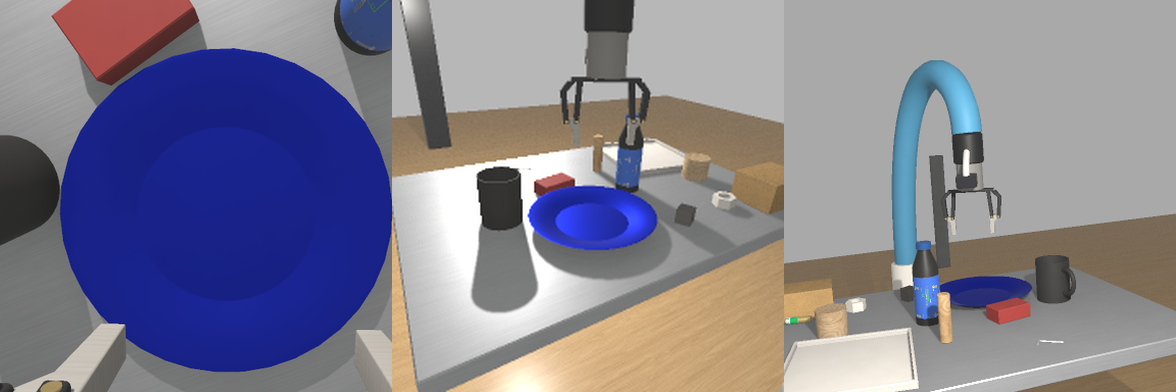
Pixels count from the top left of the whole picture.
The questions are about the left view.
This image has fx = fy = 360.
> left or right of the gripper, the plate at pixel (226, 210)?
left
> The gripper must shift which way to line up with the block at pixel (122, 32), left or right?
left
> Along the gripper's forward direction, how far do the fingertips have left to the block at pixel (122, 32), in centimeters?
11.3 centimeters
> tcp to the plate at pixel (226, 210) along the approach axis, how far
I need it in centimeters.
14.3 centimeters
